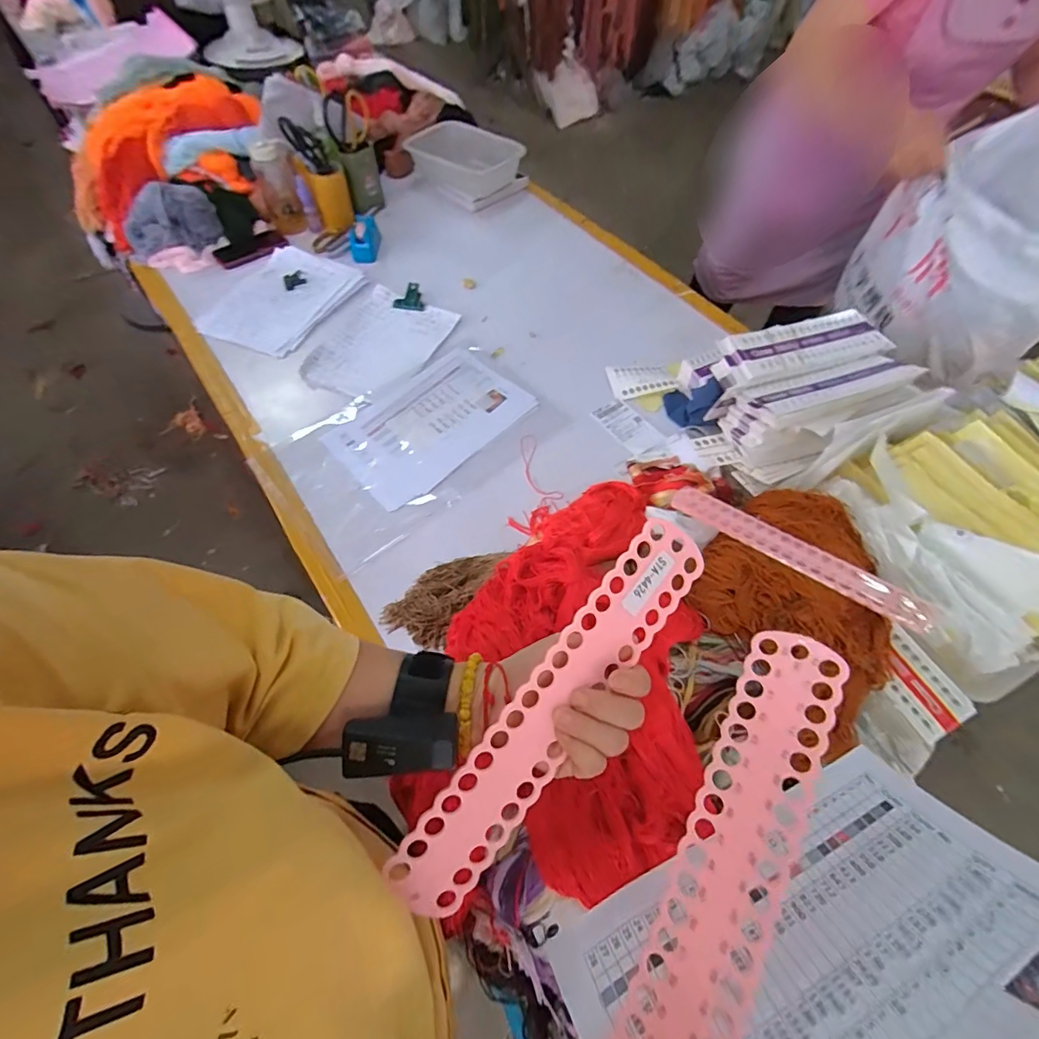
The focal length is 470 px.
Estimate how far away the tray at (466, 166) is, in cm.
126.9
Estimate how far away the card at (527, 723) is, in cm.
31.6
